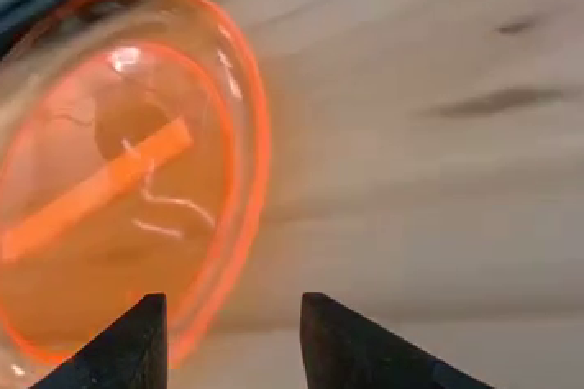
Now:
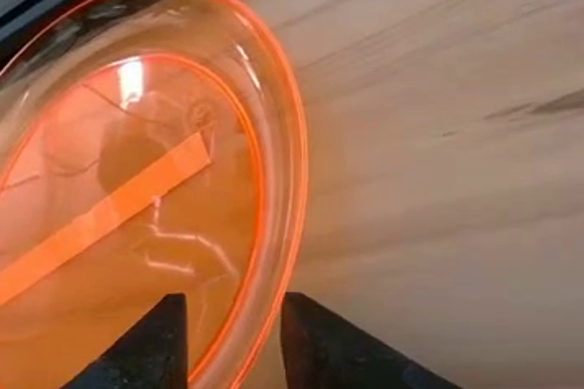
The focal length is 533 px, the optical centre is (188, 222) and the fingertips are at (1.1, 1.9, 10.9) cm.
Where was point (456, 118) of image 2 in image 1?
[391, 115]
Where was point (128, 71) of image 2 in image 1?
[123, 59]
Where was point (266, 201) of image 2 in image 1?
[238, 175]
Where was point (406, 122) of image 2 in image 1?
[350, 115]
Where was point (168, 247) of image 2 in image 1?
[159, 211]
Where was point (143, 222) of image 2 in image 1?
[137, 189]
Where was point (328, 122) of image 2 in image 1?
[290, 110]
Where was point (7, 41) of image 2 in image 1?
[15, 28]
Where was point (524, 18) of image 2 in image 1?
[447, 37]
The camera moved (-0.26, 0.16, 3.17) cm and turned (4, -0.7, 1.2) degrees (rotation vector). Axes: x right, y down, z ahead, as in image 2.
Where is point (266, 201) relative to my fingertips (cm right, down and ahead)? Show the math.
In image 1: (238, 175)
Lens distortion: small
Without the rotation = (238, 175) rotated by (-4, 0.7, -1.2) degrees = (244, 211)
Parallax in x = 244 − 266 = -22 px
Pixels from centre = 244 − 188 = 56 px
Depth = (focal length × move right − pixels from centre × move ahead) ÷ parallax = (533 × (-0.26) − 56 × 3.17) ÷ (-22) = (-138.58 − 177.52) ÷ (-22) = -316.1 ÷ (-22) = 14.4 cm
Right of the camera = (x − centre x) × depth ÷ focal length = (266 − 188) × 14.4 ÷ 533 = 2.1 cm
Down from the camera = (y − centre y) × depth ÷ focal length = (201 − 222) × 14.4 ÷ 533 = -0.6 cm
Offset = (right, down, depth) − fingertips = (2.1, -0.6, 14.4) − (1.1, 1.9, 10.9) = (1.0, -2.5, 3.5) cm
Between the fingers? no
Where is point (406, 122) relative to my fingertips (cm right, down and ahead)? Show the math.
In image 1: (350, 115)
Lens distortion: small
Without the rotation = (350, 115) rotated by (-4, 0.7, -1.2) degrees = (353, 150)
Parallax in x = 353 − 406 = -53 px
Pixels from centre = 353 − 188 = 165 px
Depth = (focal length × move right − pixels from centre × move ahead) ÷ parallax = (533 × (-0.26) − 165 × 3.17) ÷ (-53) = (-138.58 − 523.05) ÷ (-53) = -661.63 ÷ (-53) = 12.5 cm
Right of the camera = (x − centre x) × depth ÷ focal length = (406 − 188) × 12.5 ÷ 533 = 5.1 cm
Down from the camera = (y − centre y) × depth ÷ focal length = (122 − 222) × 12.5 ÷ 533 = -2.3 cm
Offset = (right, down, depth) − fingertips = (5.1, -2.3, 12.5) − (1.1, 1.9, 10.9) = (4.0, -4.2, 1.6) cm
Between the fingers? no
